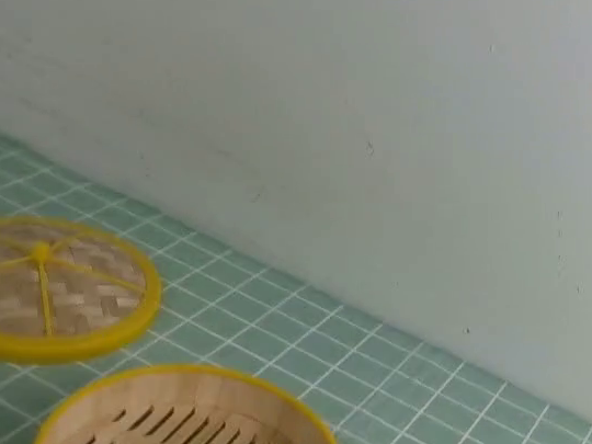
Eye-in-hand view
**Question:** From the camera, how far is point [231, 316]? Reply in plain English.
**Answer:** Roughly 102.6 centimetres from the viewpoint.

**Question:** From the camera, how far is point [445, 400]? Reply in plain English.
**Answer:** Roughly 96.3 centimetres from the viewpoint.

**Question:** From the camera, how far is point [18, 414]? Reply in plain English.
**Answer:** Roughly 84.3 centimetres from the viewpoint.

